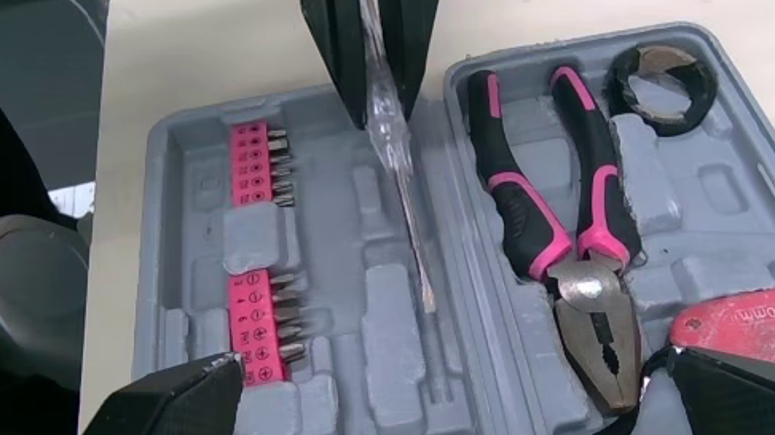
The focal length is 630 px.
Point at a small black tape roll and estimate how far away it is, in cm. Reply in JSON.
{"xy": [646, 61], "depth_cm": 26.2}
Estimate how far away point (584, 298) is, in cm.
20.8
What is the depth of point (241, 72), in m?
0.320
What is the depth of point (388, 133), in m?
0.222
